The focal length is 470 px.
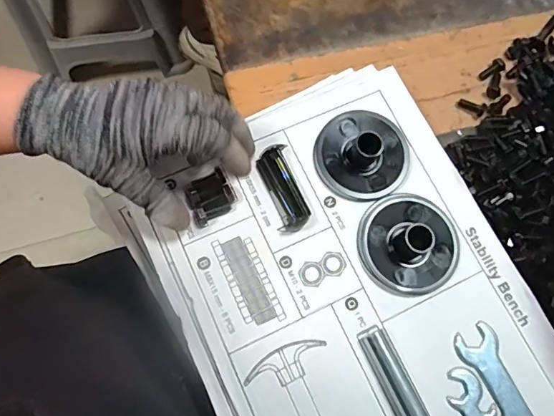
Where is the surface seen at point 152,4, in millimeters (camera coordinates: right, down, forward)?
(-272, -443, 1001)

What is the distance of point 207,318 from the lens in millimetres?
325

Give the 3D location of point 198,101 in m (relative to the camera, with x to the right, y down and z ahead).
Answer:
(-0.050, -0.068, 0.296)

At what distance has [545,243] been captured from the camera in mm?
370

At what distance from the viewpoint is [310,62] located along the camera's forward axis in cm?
43.5

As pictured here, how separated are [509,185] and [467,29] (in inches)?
6.90

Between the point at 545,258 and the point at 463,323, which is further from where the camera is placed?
the point at 545,258

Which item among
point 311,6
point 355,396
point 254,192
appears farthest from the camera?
point 311,6

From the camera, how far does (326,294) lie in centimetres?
33.4

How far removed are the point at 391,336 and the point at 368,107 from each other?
17.6cm

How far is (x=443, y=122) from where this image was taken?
1.403 feet

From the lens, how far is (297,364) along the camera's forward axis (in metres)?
0.321

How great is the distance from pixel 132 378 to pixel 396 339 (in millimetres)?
178

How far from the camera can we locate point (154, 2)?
100.0 centimetres

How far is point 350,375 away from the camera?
1.055 ft

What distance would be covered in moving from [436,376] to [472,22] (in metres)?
0.348

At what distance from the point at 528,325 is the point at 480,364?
1.84 inches

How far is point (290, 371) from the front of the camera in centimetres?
31.9

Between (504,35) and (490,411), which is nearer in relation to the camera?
(490,411)

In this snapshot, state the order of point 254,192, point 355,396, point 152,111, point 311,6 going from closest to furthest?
point 152,111 → point 355,396 → point 254,192 → point 311,6

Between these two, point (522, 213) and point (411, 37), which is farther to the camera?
point (411, 37)

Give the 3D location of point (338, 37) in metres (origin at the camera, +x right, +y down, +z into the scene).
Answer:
(0.060, -0.166, 0.446)

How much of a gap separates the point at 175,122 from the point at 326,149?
0.416 ft
